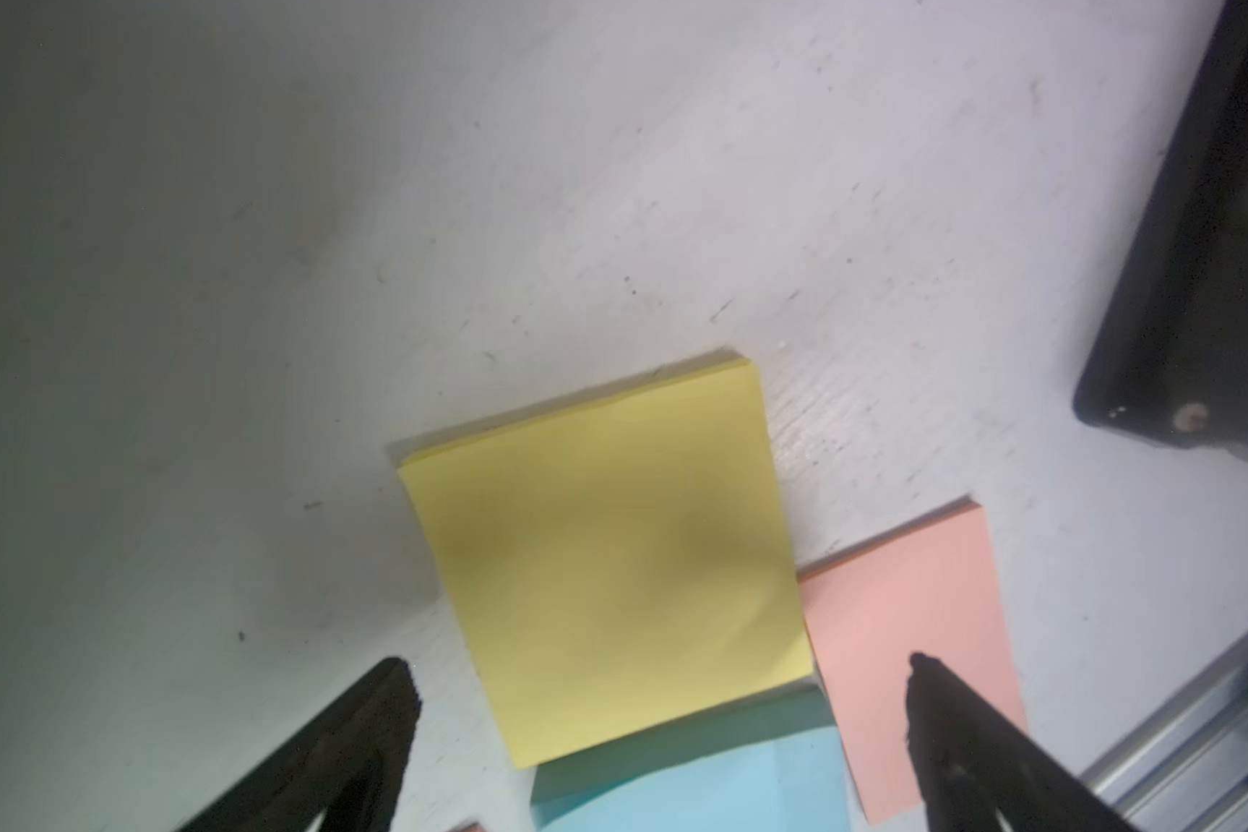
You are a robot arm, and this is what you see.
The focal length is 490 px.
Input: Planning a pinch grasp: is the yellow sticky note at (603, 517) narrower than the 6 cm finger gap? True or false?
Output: False
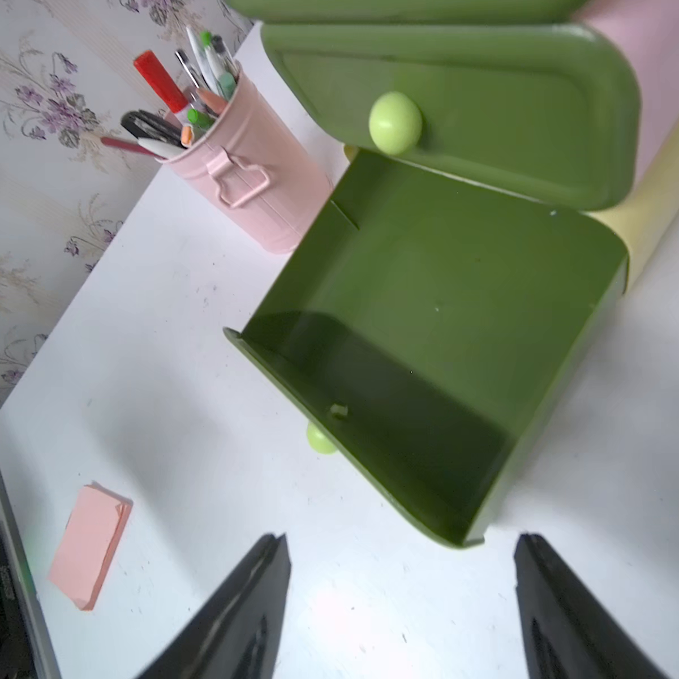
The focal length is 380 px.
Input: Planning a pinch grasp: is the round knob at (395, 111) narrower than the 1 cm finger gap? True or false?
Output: False
